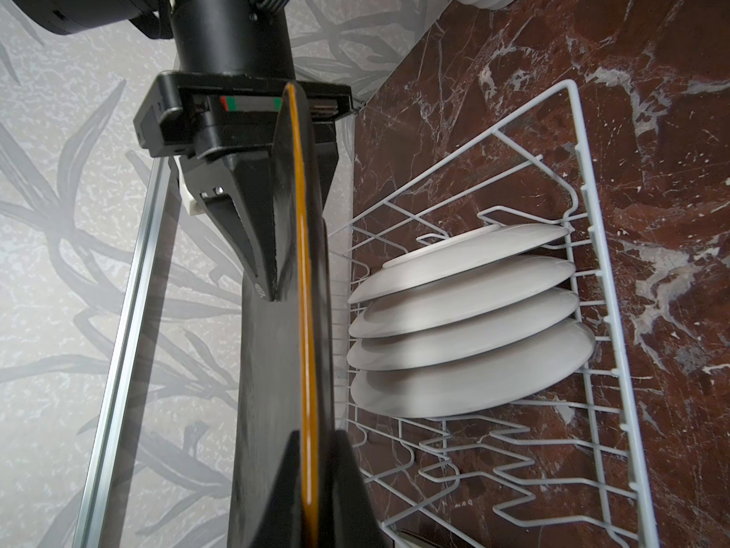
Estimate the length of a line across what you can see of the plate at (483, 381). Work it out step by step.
True span ≈ 16.2 cm
Opposite edges: (358, 405), (593, 347)
Span in pixels = √((593 − 358)² + (405 − 347)²) = 242 px
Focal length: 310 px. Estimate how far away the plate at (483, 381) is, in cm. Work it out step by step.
Distance from the camera = focal length × true span ÷ span in pixels = 310 × 16.2 ÷ 242 = 20.8 cm
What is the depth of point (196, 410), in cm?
51.8
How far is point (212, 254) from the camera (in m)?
0.585
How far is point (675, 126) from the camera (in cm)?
24.3
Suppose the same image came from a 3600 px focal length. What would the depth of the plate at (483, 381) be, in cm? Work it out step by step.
Distance from the camera = focal length × true span ÷ span in pixels = 3600 × 16.2 ÷ 242 = 241.0 cm
